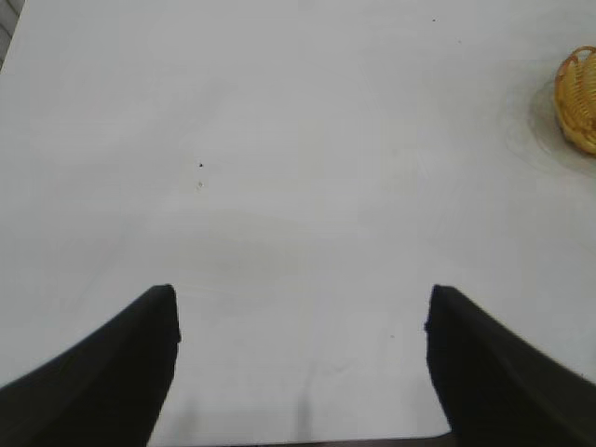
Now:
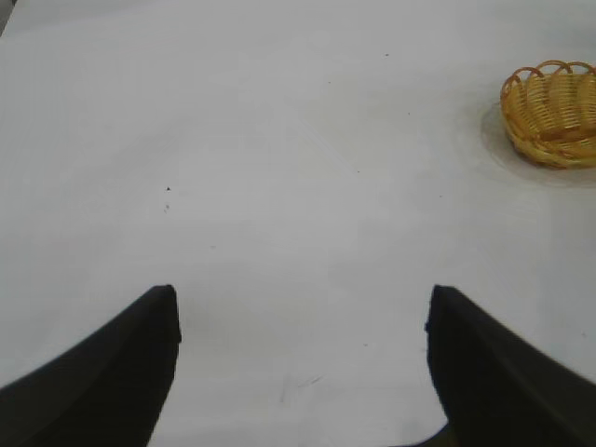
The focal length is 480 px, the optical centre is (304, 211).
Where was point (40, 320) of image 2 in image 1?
[78, 293]
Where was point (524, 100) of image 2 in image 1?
[580, 81]
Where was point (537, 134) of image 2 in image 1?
[589, 121]
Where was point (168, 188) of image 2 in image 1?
[200, 165]
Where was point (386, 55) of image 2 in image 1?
[434, 20]
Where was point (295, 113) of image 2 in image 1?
[332, 84]
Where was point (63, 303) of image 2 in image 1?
[100, 277]
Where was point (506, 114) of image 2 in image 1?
[559, 100]
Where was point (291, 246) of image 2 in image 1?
[322, 231]
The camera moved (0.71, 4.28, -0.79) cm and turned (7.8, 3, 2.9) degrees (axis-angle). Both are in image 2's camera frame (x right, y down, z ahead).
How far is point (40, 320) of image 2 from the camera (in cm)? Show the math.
Match in image 1: (78, 293)
Lens distortion: small
With the camera's turn undone = (78, 293) rotated by (-7.8, -3, -2.9) degrees = (44, 378)
Shift in y = 378 - 320 = 58 px
Pixels from centre = 378 - 211 = 167 px
Depth = (focal length * move down - pixels from centre * move ahead) / shift = (480 * 4.28 - 167 * (-0.79)) / 58 = (2054.4 - (-131.93)) / 58 = 2186.33 / 58 = 37.7 cm
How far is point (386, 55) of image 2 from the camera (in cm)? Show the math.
Match in image 1: (434, 20)
Lens distortion: small
With the camera's turn undone = (434, 20) rotated by (-7.8, -3, -2.9) degrees = (395, 89)
Shift in y = 89 - 55 = 34 px
Pixels from centre = 89 - 211 = -122 px
Depth = (focal length * move down - pixels from centre * move ahead) / shift = (480 * 4.28 - (-122) * (-0.79)) / 34 = (2054.4 - 96.38) / 34 = 1958.02 / 34 = 57.6 cm
